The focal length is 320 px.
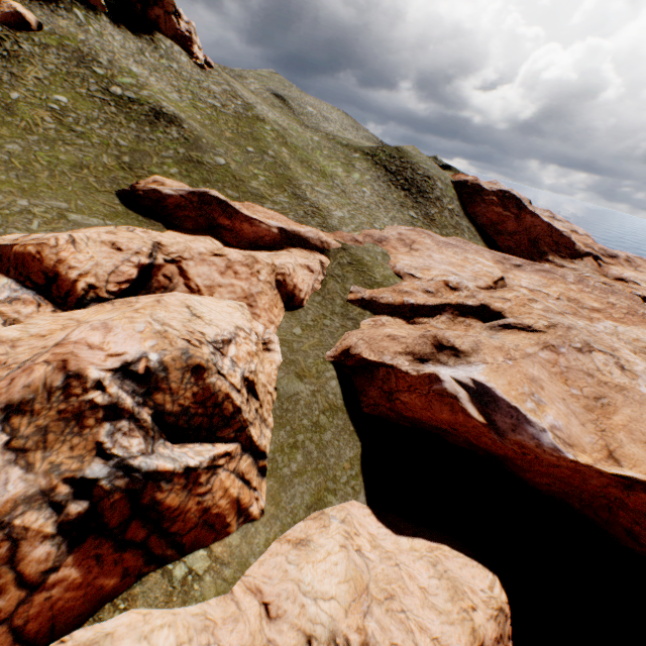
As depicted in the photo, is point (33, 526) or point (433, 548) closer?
point (33, 526)

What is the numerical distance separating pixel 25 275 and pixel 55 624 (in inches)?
610

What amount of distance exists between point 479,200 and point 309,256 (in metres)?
40.8

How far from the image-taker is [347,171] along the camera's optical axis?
4778 centimetres

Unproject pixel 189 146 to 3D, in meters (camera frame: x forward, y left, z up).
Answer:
(33.88, 14.03, 18.47)

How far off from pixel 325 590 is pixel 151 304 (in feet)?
45.9

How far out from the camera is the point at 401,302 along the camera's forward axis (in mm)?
27594

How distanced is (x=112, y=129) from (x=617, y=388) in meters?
47.5

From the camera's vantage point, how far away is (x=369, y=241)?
35.2m

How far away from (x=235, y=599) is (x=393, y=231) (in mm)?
35928

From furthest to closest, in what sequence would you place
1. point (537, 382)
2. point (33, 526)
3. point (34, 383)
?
point (537, 382)
point (34, 383)
point (33, 526)

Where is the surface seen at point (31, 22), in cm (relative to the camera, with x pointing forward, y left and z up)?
(3234, 2916, 3007)

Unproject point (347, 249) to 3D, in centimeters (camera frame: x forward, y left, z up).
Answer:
(3216, -246, 729)

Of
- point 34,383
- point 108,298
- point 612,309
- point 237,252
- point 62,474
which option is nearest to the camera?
point 62,474

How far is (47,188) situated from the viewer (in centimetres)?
2333

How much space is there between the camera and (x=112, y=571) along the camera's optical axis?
414 inches

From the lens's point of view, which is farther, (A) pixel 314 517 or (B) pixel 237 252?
(B) pixel 237 252

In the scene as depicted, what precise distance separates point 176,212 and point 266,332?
13.7m

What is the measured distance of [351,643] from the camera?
11047mm

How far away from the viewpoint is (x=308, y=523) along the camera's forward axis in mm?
15438

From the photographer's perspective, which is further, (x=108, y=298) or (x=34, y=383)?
(x=108, y=298)

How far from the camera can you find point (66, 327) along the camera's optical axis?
15.0 m

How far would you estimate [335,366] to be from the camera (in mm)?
22938
